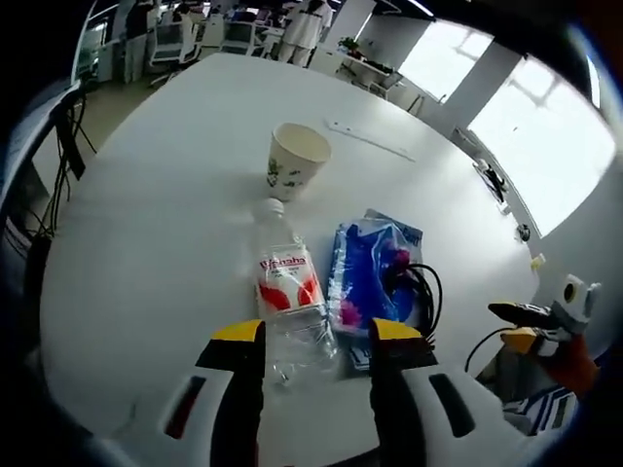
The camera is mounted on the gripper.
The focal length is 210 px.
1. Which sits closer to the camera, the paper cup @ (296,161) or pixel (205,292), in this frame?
Pixel (205,292).
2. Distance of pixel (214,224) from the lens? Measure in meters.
0.21m.
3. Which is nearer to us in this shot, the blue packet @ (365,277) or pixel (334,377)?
Pixel (334,377).
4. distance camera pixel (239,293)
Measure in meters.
0.18m.
